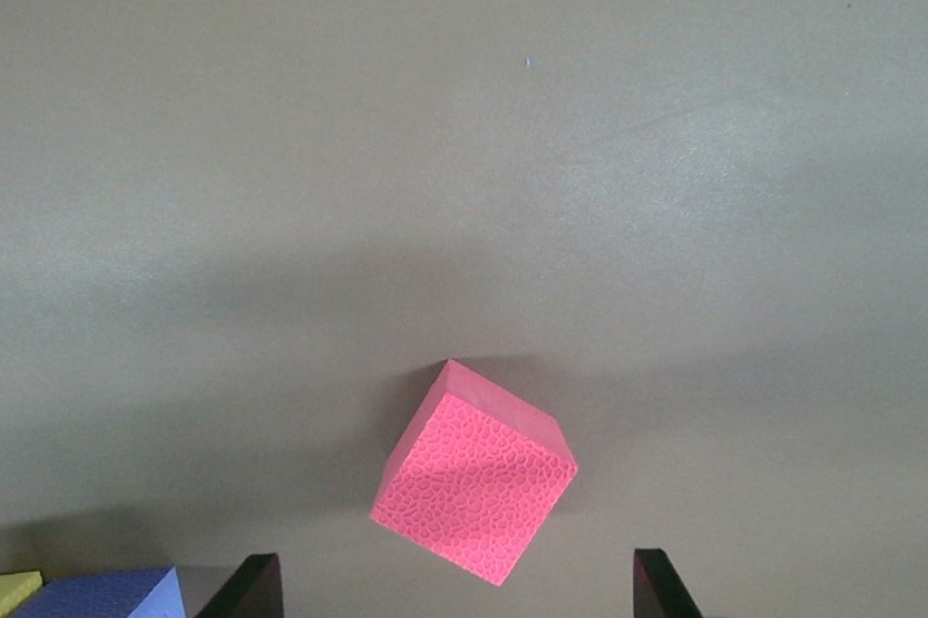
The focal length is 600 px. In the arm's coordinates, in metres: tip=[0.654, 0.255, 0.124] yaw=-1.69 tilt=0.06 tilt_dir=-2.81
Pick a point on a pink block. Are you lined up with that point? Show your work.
Pink block: at (482, 464)
Going straight down, the gripper lands at: (463, 471)
Error right in the picture ≈ 0.007 m
Error up in the picture ≈ 0.003 m
Picture right, in the arm's axes = (cos(yaw), sin(yaw)) = (cos(-1.69), sin(-1.69)) = (-0.119, -0.993)
Picture up, in the arm's axes = (-sin(yaw), cos(yaw)) = (0.993, -0.119)
Move = error right × picture right + error up × picture up = 0.007 × (-0.119, -0.993) + 0.003 × (0.993, -0.119) = (0.002, -0.007) m
New position = tip + move = (0.654, 0.255) + (0.002, -0.007) = (0.656, 0.248) m
Distance to move = √(0.002² + (-0.007)²) = 0.007 m
Lined up (within 0.02 m)? 0.007 < 0.02, so yes
